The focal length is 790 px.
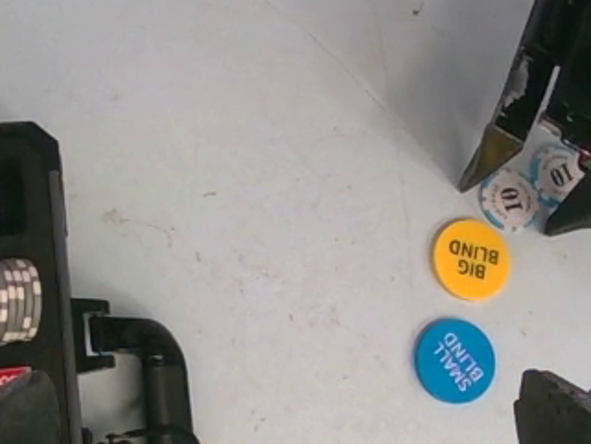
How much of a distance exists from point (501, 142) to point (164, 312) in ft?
0.68

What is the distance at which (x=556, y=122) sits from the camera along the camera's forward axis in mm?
413

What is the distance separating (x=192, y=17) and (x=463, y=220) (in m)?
0.20

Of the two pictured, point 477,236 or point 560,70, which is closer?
point 560,70

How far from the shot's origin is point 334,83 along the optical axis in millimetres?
497

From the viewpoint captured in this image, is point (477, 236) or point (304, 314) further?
point (477, 236)

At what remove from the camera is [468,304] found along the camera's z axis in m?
0.48

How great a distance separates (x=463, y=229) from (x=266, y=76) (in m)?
0.15

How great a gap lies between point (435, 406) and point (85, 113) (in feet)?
0.86

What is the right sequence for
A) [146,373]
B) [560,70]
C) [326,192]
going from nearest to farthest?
1. [146,373]
2. [560,70]
3. [326,192]

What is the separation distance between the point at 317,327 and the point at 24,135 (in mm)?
189

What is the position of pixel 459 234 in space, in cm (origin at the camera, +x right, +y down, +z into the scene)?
(10.0, 0.8, 48.6)

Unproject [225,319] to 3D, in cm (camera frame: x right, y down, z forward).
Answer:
(-3.9, 5.5, 44.2)

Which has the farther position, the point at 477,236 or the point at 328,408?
the point at 477,236

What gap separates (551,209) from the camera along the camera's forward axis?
511mm

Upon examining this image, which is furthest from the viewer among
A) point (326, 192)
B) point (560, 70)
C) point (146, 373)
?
point (326, 192)

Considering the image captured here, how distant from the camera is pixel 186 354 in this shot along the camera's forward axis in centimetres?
43.2

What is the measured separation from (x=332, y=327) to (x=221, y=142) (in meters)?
0.12

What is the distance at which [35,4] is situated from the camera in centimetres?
46.4

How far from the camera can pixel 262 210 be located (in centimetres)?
46.5

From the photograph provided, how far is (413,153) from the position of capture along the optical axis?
497 mm

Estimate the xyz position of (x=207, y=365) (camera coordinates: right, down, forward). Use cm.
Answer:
(-4.9, 8.0, 43.4)

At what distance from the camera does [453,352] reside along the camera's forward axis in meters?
0.47
